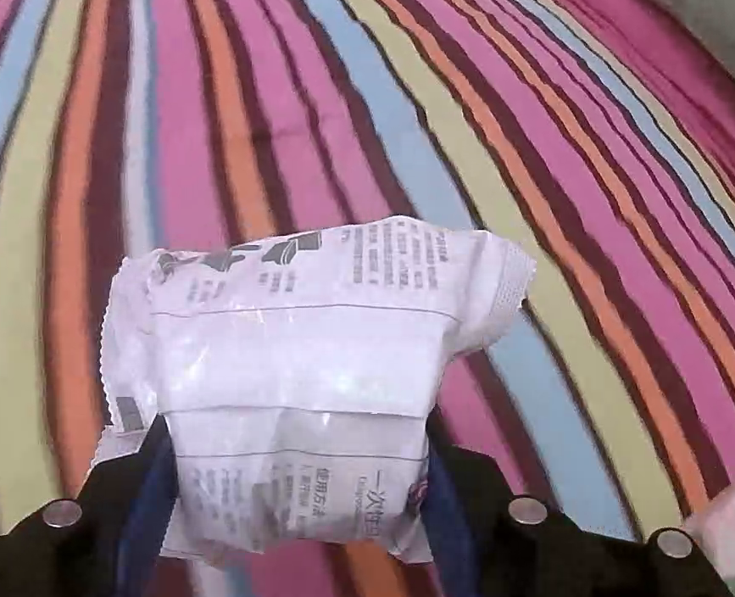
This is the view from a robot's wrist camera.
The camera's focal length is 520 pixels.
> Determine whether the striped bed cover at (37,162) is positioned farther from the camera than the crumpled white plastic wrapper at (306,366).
Yes
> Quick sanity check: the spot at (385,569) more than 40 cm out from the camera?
No
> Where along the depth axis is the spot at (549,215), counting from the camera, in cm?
31.7 cm
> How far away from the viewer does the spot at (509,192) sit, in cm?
31.9 cm
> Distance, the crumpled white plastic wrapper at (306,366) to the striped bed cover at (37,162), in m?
0.267 m
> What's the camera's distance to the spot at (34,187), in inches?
10.0 in
